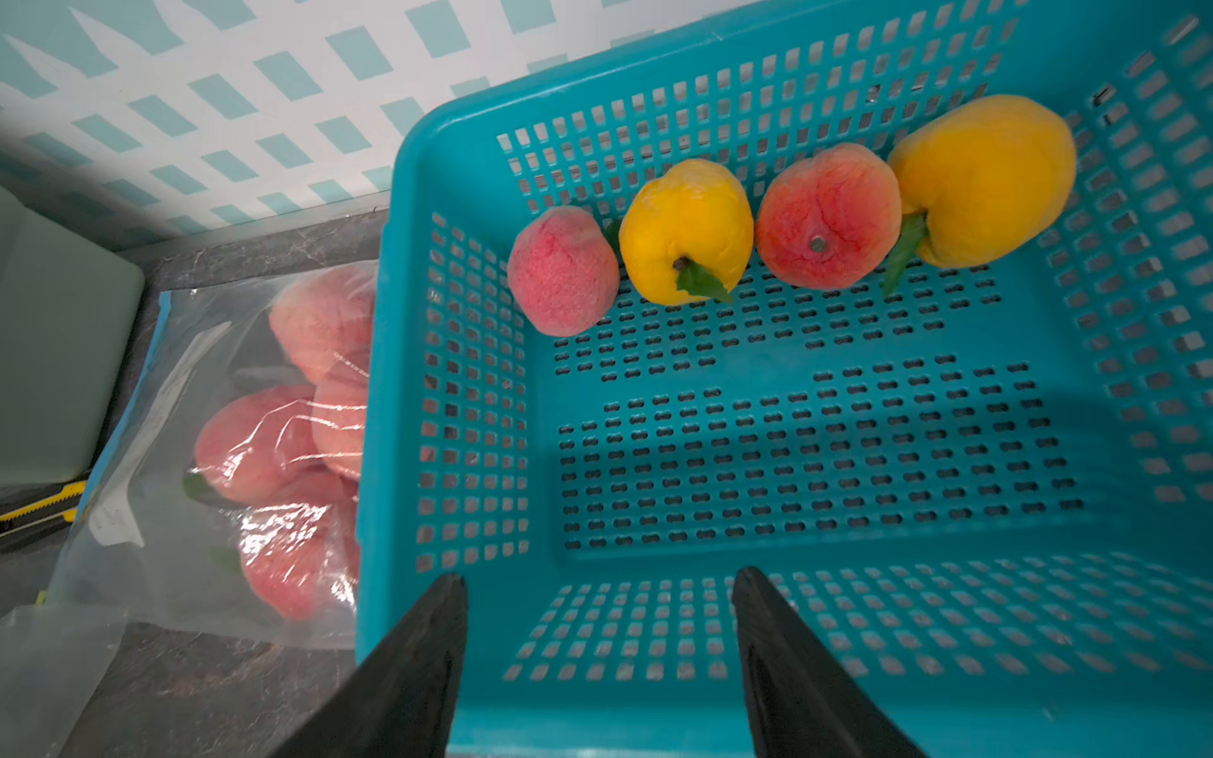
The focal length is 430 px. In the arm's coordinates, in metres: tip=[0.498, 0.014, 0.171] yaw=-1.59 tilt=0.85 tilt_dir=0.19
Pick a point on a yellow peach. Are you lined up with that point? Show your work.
Yellow peach: pixel (685, 230)
Where the gripper would land if it went straight down: (660, 572)
Error right in the image ≈ 0.025 m
Error up in the image ≈ 0.153 m
Image right, in the arm's axes = (cos(yaw), sin(yaw)) = (cos(-1.59), sin(-1.59)) = (-0.019, -1.000)
Image up, in the arm's axes = (-sin(yaw), cos(yaw)) = (1.000, -0.019)
Move = error right × image right + error up × image up = 0.025 × (-0.019, -1.000) + 0.153 × (1.000, -0.019) = (0.153, -0.028) m
Goal = tip + move = (0.498, 0.014) + (0.153, -0.028) = (0.651, -0.014) m
Length of the move = √(0.153² + (-0.028)²) = 0.156 m
Lined up (within 0.02 m)? 0.156 ≥ 0.02, so no
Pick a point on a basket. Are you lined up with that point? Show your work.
Basket: pixel (788, 446)
Where the gripper would land if it went straight down: (660, 572)
Error right in the image ≈ 0.073 m
Error up in the image ≈ 0.060 m
Image right, in the arm's axes = (cos(yaw), sin(yaw)) = (cos(-1.59), sin(-1.59)) = (-0.019, -1.000)
Image up, in the arm's axes = (-sin(yaw), cos(yaw)) = (1.000, -0.019)
Move = error right × image right + error up × image up = 0.073 × (-0.019, -1.000) + 0.060 × (1.000, -0.019) = (0.059, -0.074) m
Goal = tip + move = (0.498, 0.014) + (0.059, -0.074) = (0.557, -0.060) m
Length of the move = √(0.059² + (-0.074)²) = 0.095 m
Lined up (within 0.02 m)? 0.095 ≥ 0.02, so no
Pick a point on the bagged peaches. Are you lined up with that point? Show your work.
Bagged peaches: pixel (262, 446)
Where the gripper would land if it went straight down: (660, 572)
Error right in the image ≈ -0.233 m
Error up in the image ≈ 0.062 m
Image right, in the arm's axes = (cos(yaw), sin(yaw)) = (cos(-1.59), sin(-1.59)) = (-0.019, -1.000)
Image up, in the arm's axes = (-sin(yaw), cos(yaw)) = (1.000, -0.019)
Move = error right × image right + error up × image up = -0.233 × (-0.019, -1.000) + 0.062 × (1.000, -0.019) = (0.066, 0.232) m
Goal = tip + move = (0.498, 0.014) + (0.066, 0.232) = (0.564, 0.246) m
Length of the move = √(0.066² + 0.232²) = 0.241 m
Lined up (within 0.02 m)? 0.241 ≥ 0.02, so no
